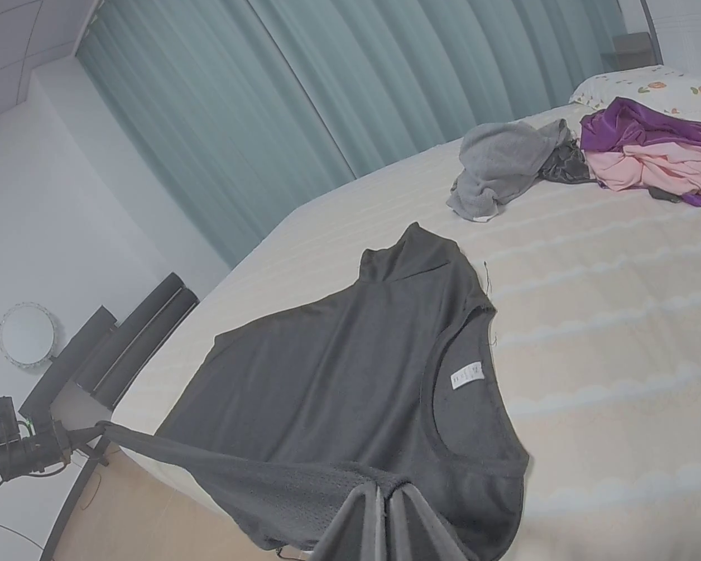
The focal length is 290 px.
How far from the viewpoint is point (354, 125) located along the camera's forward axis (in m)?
1.640

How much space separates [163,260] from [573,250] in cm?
279.4

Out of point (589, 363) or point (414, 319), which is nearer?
point (589, 363)

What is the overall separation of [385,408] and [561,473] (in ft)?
0.532

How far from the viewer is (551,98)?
1.180 metres

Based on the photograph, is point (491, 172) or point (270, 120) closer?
point (491, 172)

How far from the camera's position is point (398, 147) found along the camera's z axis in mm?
1626

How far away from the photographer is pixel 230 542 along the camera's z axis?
2.030 ft

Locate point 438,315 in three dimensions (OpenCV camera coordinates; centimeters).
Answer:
(10.0, 3.9, 31.9)

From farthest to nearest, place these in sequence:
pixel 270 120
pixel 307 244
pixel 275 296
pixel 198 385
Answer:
pixel 270 120, pixel 307 244, pixel 275 296, pixel 198 385

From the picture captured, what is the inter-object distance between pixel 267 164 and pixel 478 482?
2.178 meters

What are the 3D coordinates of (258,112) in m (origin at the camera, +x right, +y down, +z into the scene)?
(-0.606, -1.105, 1.775)

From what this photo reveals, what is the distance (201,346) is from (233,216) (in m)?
1.939

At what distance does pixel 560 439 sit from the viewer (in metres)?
0.152

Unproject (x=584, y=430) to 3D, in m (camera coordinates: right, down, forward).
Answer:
(0.165, 0.099, 0.146)

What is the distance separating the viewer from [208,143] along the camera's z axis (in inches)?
79.68

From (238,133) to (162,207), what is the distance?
1.040 m

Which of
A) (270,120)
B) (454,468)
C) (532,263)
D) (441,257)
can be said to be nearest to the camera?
(454,468)

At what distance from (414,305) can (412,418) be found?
0.161 metres

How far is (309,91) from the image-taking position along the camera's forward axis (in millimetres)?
1598

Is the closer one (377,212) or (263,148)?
(377,212)

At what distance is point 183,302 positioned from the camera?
2336 millimetres

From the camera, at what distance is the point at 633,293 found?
204mm
